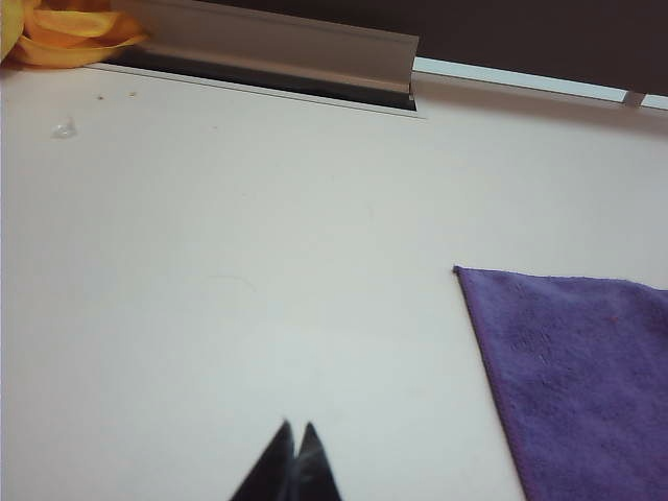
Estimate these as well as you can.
Query: Check whether the distance from the camera to the point at column 261, row 197 exceeds 20cm.
Result: yes
Query: From the camera, how far is the point at column 383, row 466? Answer in a sentence.
Result: The camera is 21cm from the point at column 383, row 466.
Query: How far does the camera sit from the point at column 272, row 75? Tell me briefly.
Result: Estimated at 56cm.
Query: The point at column 574, row 140 — depth? Answer in a sentence.
Result: Its depth is about 53cm.
